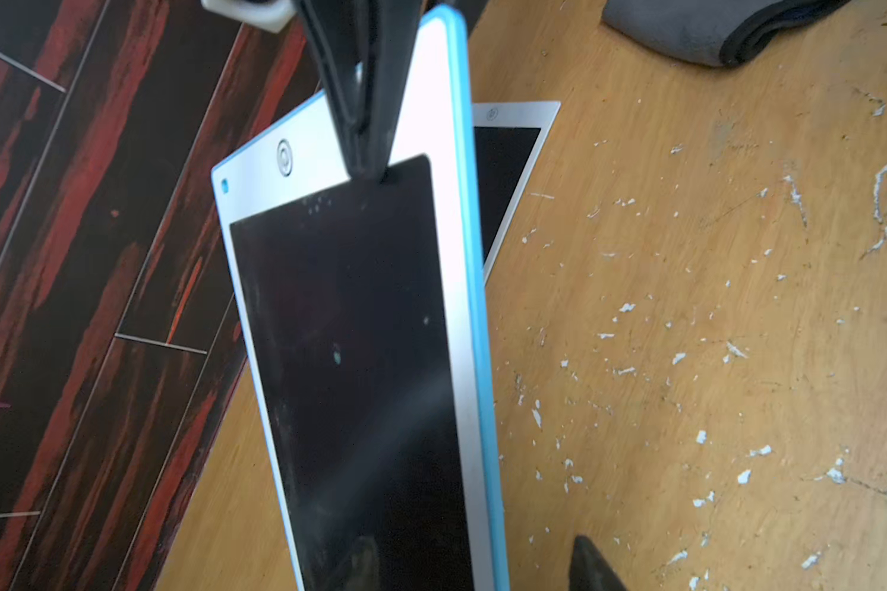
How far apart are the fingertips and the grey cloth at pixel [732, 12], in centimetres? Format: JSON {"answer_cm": 36.6}
